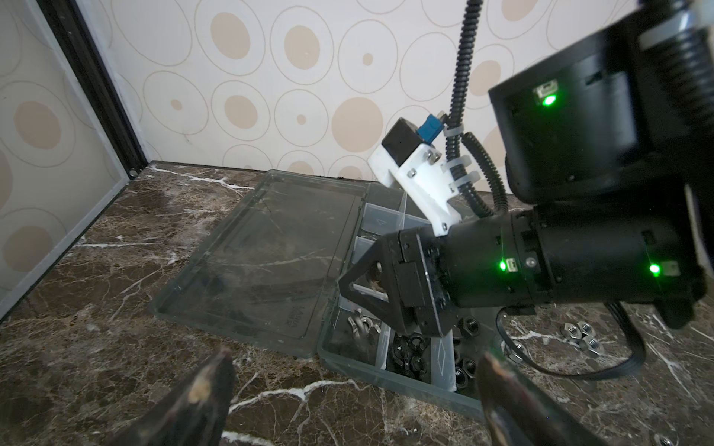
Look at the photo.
For someone facing the camera, would it be right to tell them the lid is on their right compared to the silver nut near <591, 347>?
Yes
If my eyes are on the lid and I'm where the camera is, should I glance right or left to spot the silver nut near <591, 347>?
Right
